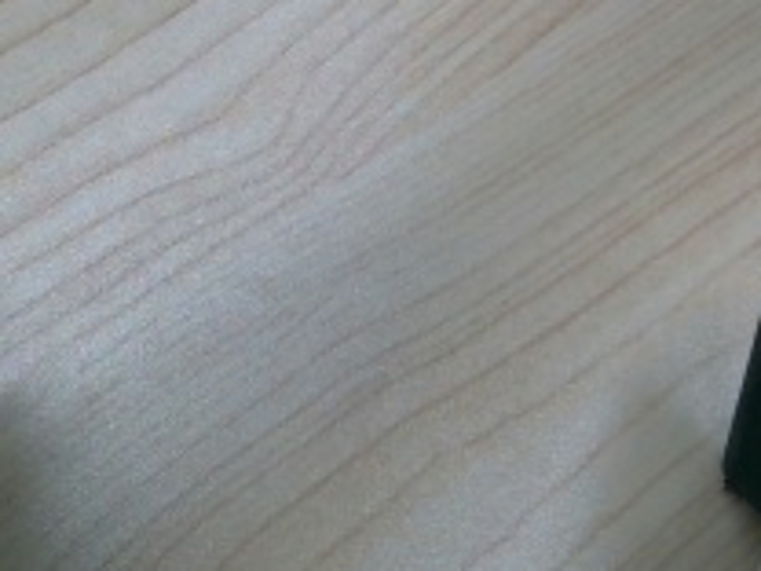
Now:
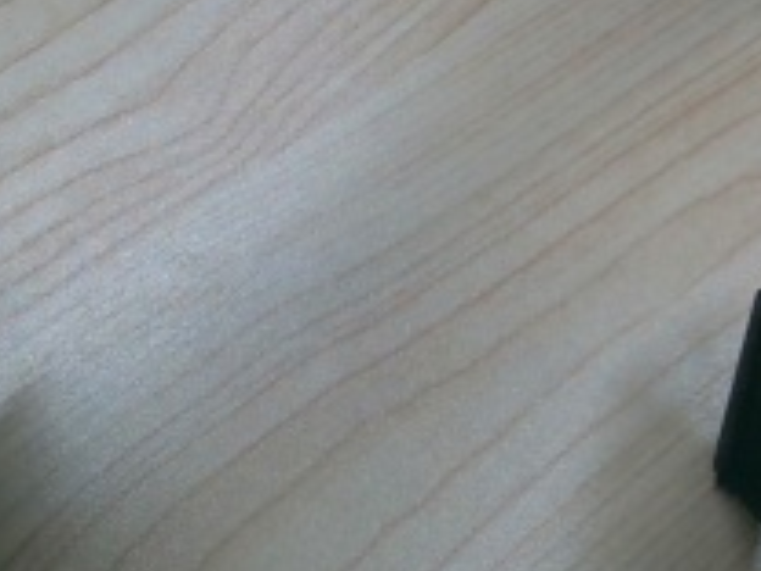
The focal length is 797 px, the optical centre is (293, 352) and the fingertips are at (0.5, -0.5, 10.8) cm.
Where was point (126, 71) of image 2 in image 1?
[191, 88]
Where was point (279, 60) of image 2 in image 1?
[346, 81]
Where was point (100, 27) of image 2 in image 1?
[164, 43]
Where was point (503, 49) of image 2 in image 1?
[572, 74]
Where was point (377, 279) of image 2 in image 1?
[452, 307]
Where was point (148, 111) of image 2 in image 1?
[213, 130]
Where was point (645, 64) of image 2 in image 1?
[716, 91]
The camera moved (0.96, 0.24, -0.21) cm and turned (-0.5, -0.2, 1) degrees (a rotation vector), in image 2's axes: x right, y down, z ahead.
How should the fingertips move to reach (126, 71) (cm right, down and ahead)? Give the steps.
In image 1: (191, 88)
Lens distortion: small
Corrected for the turn = (191, 88) rotated by (0.5, 0.2, -1) degrees = (189, 82)
Shift in x = 189 - 126 = 63 px
Pixels from centre = 189 - 293 = -104 px
Depth = (focal length * move right - pixels from centre * move ahead) / shift = (797 * 0.96 - (-104) * (-0.21)) / 63 = (765.12 - 21.84) / 63 = 743.28 / 63 = 11.8 cm
Right of the camera = (x - centre x) * depth / focal length = (126 - 293) * 11.8 / 797 = -2.5 cm
Down from the camera = (y - centre y) * depth / focal length = (71 - 352) * 11.8 / 797 = -4.2 cm
Offset = (right, down, depth) - fingertips = (-2.5, -4.2, 11.8) - (0.5, -0.5, 10.8) = (-3.0, -3.7, 1.0) cm
Between the fingers? no
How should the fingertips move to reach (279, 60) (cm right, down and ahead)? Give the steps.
In image 1: (346, 81)
Lens distortion: small
Corrected for the turn = (346, 81) rotated by (0.5, 0.2, -1) degrees = (344, 72)
Shift in x = 344 - 279 = 65 px
Pixels from centre = 344 - 293 = 51 px
Depth = (focal length * move right - pixels from centre * move ahead) / shift = (797 * 0.96 - 51 * (-0.21)) / 65 = (765.12 - (-10.71)) / 65 = 775.83 / 65 = 11.9 cm
Right of the camera = (x - centre x) * depth / focal length = (279 - 293) * 11.9 / 797 = -0.2 cm
Down from the camera = (y - centre y) * depth / focal length = (60 - 352) * 11.9 / 797 = -4.4 cm
Offset = (right, down, depth) - fingertips = (-0.2, -4.4, 11.9) - (0.5, -0.5, 10.8) = (-0.7, -3.9, 1.1) cm
Between the fingers? no
